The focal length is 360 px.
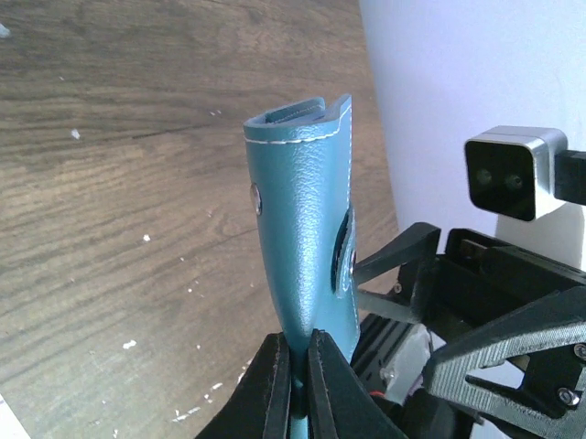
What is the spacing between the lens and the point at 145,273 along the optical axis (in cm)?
27.0

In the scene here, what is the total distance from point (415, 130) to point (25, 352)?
23.08 inches

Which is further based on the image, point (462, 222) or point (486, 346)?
point (462, 222)

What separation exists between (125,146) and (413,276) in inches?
8.73

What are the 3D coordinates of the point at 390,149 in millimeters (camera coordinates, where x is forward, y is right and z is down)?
(644, 168, -131)

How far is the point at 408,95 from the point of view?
0.594 metres

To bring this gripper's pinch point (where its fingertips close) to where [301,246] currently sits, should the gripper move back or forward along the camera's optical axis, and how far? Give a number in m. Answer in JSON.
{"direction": "back", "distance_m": 0.021}

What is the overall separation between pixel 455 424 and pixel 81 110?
44.7 cm

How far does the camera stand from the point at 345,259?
0.088 metres

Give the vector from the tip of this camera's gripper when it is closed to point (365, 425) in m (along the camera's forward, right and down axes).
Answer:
(-0.043, 0.010, -0.005)

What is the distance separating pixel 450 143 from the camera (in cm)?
58.0

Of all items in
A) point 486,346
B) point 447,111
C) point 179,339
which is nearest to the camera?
point 486,346

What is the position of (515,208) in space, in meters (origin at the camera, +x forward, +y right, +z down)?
(0.183, 0.113, -0.008)

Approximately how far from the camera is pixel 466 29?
0.517m

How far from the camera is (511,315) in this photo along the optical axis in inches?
5.67

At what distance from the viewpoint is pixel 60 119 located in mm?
230

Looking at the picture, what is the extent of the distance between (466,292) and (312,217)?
7.07 inches

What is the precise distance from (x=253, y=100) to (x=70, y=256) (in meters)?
0.224

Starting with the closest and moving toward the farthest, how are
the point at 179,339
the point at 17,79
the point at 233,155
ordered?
the point at 17,79 → the point at 179,339 → the point at 233,155

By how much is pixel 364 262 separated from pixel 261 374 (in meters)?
0.145

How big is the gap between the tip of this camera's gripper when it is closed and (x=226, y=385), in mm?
265

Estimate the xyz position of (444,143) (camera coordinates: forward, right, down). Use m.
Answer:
(0.586, 0.242, -0.131)

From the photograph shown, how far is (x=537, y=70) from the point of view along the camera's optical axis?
485 mm

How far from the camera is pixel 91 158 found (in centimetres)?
24.4

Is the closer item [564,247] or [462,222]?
[564,247]

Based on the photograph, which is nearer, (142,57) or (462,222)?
(142,57)

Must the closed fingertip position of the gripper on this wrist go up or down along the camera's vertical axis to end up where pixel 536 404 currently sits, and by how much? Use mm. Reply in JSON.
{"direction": "down", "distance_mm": 43}
